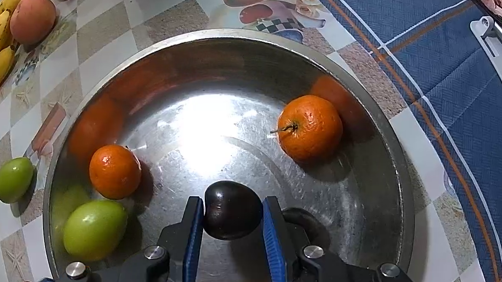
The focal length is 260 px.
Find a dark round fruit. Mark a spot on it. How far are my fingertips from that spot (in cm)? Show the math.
Where the fingertips would meet: at (231, 209), depth ≈ 12.9 cm
Dark round fruit: at (233, 216), depth ≈ 11.2 cm
Forward = object depth − fingertip depth = 11.2 − 12.9 = -1.7 cm
Right of the fingertips ≈ 0.1 cm
Down from the fingertips ≈ -0.2 cm
Distance = √(forward² + right² + down²) = √((-1.7)² + 0.1² + (-0.2)²) = 1.7 cm
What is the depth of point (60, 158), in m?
0.162
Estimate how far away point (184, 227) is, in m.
0.096
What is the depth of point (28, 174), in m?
0.192
